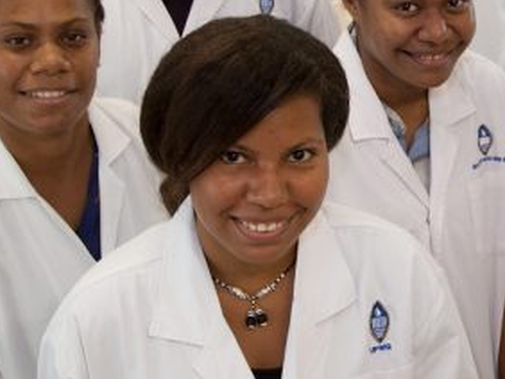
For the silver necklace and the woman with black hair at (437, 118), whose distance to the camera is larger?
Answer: the woman with black hair
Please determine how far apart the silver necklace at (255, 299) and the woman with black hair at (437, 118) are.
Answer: about 0.42 m
